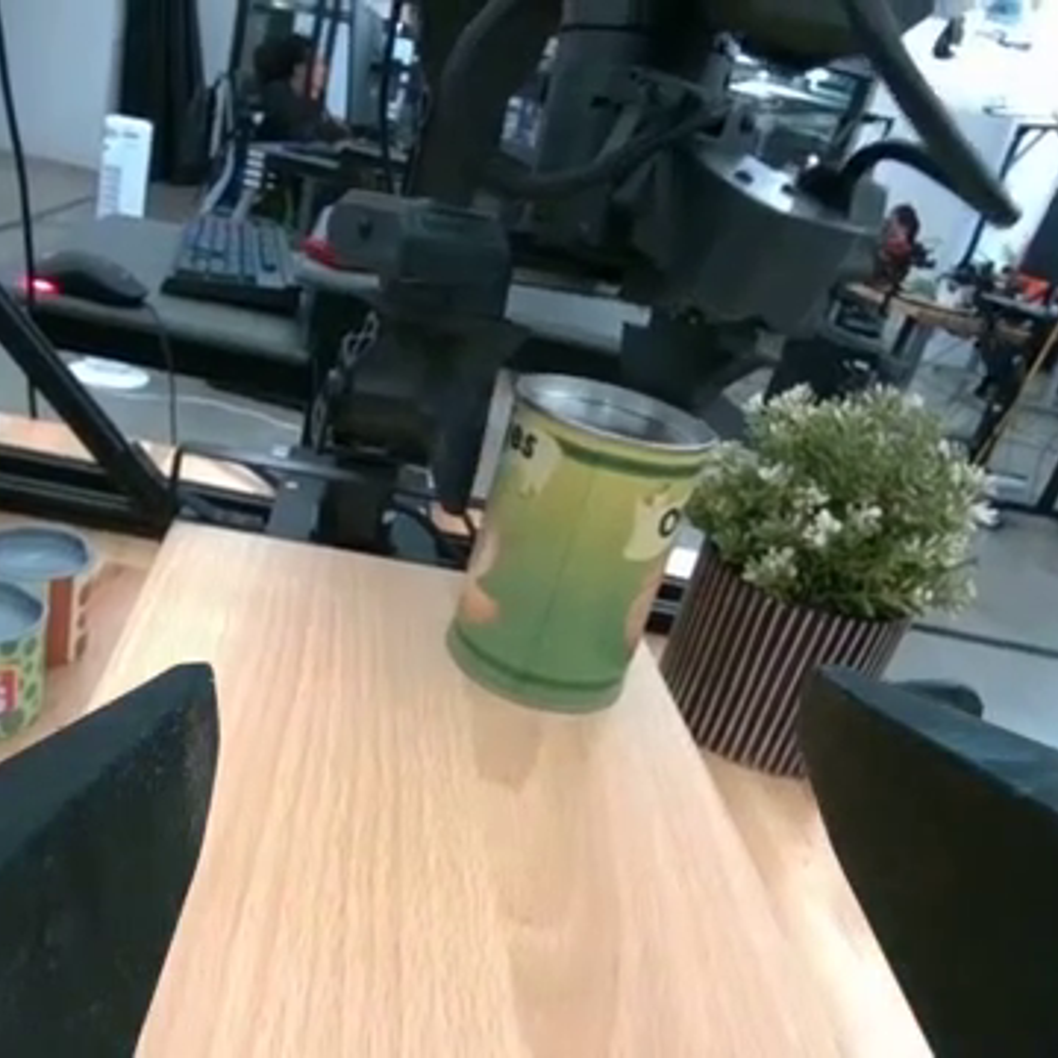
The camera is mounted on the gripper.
From one end to the other, the olive-labelled can located at x=601, y=454 is roughly 4.5 inches.
Comparing the olive-labelled can located at x=601, y=454 with the potted plant located at x=836, y=504, the nearer to the camera is the olive-labelled can.
To fit around the olive-labelled can located at x=601, y=454, the fingers should spread 2.4 inches.
